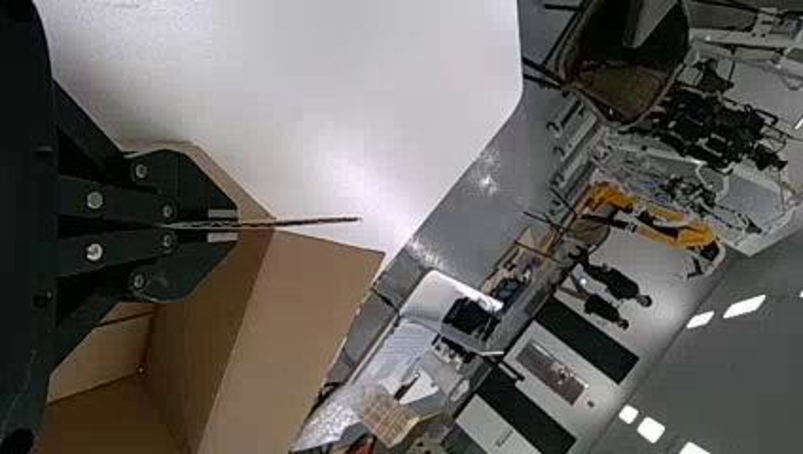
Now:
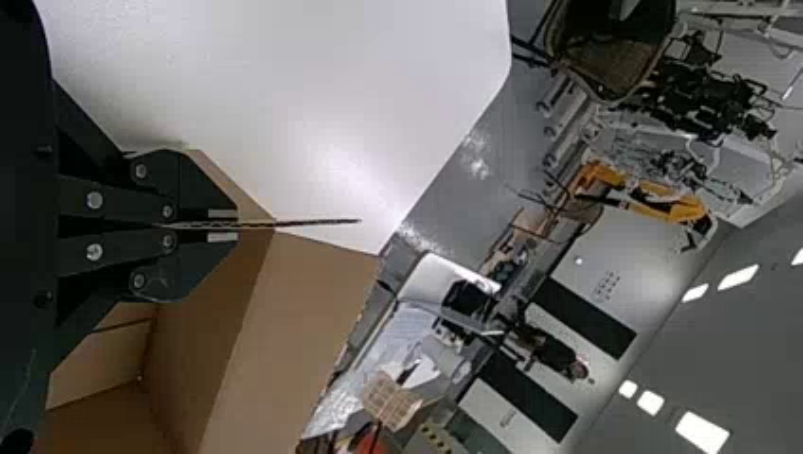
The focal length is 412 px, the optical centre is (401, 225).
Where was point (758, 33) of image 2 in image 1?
[770, 63]
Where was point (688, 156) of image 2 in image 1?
[697, 182]
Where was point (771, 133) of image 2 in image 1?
[782, 164]
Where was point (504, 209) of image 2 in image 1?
[510, 226]
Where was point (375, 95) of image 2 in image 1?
[388, 119]
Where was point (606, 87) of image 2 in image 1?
[617, 111]
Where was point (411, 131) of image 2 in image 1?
[422, 153]
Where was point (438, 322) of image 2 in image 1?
[438, 339]
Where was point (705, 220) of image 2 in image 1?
[712, 246]
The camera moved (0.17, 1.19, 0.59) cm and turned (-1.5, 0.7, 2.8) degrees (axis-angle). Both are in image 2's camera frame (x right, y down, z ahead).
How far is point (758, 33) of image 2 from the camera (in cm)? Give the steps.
Match in image 1: (770, 63)
Lens distortion: small
With the camera's turn undone = (770, 63) rotated by (1.5, -0.7, -2.8) degrees = (757, 34)
Shift in x = 757 - 758 = -1 px, too small to triangulate
Depth ≈ 263.5 cm
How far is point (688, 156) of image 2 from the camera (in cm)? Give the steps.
Match in image 1: (697, 182)
Lens distortion: small
With the camera's turn undone = (697, 182) rotated by (1.5, -0.7, -2.8) degrees = (688, 157)
Shift in y = 157 - 156 = 1 px, too small to triangulate
Depth ≈ 339.4 cm
